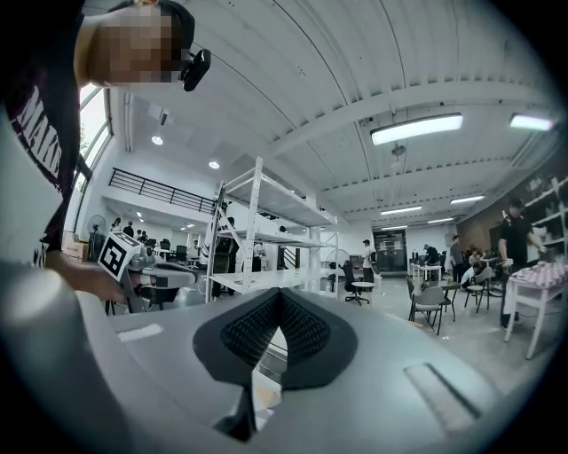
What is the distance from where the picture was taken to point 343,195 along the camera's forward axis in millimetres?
3309

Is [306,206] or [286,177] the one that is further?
[286,177]

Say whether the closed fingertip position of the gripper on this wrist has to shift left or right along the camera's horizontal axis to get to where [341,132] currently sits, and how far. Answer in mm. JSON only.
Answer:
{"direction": "right", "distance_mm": 822}

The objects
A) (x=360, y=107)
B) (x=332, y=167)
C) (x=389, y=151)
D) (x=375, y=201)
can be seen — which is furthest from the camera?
(x=375, y=201)

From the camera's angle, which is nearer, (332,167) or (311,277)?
(311,277)

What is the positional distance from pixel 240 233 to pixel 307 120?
165.1 centimetres

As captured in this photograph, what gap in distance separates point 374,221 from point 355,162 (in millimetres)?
3587

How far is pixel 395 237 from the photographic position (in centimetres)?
442.6

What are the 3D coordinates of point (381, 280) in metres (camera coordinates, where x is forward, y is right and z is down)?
(4.237, 3.693, 2.186)

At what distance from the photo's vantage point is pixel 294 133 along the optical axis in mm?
1643

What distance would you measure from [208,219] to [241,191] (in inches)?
245.02

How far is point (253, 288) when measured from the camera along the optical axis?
0.809 meters

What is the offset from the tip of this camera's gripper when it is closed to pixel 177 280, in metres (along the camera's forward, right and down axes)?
(0.086, -0.187, 0.050)

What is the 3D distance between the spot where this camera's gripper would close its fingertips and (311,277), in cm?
151.2

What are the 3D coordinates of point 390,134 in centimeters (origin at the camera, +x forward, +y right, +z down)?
(110.8, 119.2, -101.2)

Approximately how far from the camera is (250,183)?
1152 millimetres

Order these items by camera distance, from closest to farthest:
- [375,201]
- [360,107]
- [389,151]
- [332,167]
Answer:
[360,107] → [389,151] → [332,167] → [375,201]

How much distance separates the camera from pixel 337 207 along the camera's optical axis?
450.3 centimetres

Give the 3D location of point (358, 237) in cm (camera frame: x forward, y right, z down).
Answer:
(481.4, 290.3, 53.2)

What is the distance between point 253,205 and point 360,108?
5.242ft

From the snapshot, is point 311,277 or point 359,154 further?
point 359,154

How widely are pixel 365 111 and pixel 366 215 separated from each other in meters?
4.236

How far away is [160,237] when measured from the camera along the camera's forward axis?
5321 mm

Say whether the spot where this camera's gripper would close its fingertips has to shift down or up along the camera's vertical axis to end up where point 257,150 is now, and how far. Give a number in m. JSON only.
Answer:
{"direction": "up", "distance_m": 1.122}

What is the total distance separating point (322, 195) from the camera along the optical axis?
3460mm

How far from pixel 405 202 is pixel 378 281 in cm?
300.4

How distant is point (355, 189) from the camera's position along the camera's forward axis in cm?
304.0
